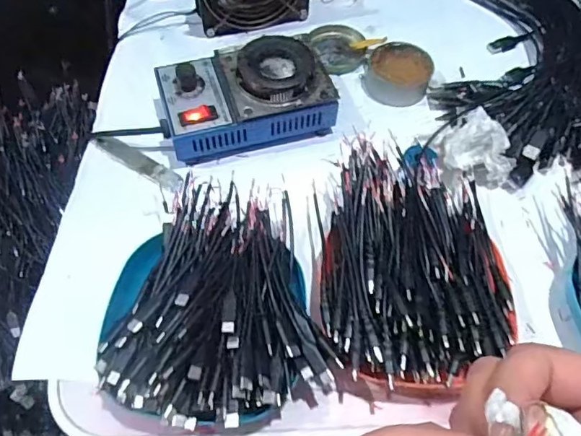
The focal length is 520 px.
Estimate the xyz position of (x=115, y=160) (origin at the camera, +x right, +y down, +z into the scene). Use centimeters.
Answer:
(-15.7, -5.1, 46.7)

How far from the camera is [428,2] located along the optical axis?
23.79 inches

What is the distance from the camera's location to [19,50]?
2.483 ft

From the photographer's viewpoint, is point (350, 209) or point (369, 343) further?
point (350, 209)

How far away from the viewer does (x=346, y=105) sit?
52.0 cm

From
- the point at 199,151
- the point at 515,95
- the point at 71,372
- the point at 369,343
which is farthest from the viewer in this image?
the point at 515,95

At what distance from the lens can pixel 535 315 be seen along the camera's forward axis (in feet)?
1.319

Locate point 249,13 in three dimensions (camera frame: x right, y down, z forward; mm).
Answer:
(-43, -215, 549)

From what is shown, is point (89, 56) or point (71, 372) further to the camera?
point (89, 56)

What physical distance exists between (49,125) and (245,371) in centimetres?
57.7

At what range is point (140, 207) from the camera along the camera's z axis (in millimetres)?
447

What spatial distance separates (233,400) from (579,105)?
0.411 m

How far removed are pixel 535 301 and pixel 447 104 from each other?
20.9cm

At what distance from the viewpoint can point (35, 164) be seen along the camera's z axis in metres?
0.725

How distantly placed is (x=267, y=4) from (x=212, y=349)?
1.263 feet

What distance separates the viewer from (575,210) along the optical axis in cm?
40.1

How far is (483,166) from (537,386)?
0.988 ft

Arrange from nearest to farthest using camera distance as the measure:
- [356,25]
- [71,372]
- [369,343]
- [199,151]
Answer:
[369,343] < [71,372] < [199,151] < [356,25]

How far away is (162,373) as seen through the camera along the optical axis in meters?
0.306

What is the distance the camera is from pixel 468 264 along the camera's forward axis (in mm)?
379

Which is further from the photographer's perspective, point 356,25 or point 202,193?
point 356,25

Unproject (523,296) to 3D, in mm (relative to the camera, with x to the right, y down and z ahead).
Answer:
(183, 61, 409)

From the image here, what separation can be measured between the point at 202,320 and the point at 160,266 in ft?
0.188
